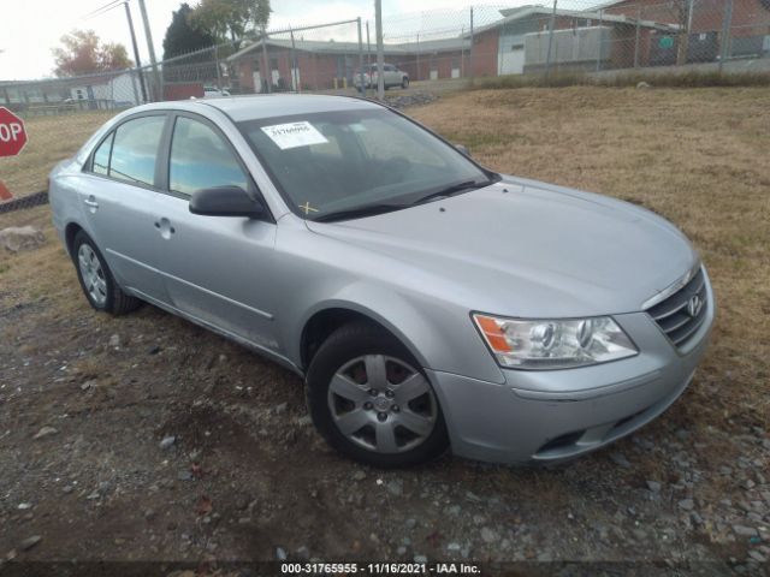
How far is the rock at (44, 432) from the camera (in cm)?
309.0
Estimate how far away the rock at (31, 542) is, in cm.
233.2
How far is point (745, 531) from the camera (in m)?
2.164
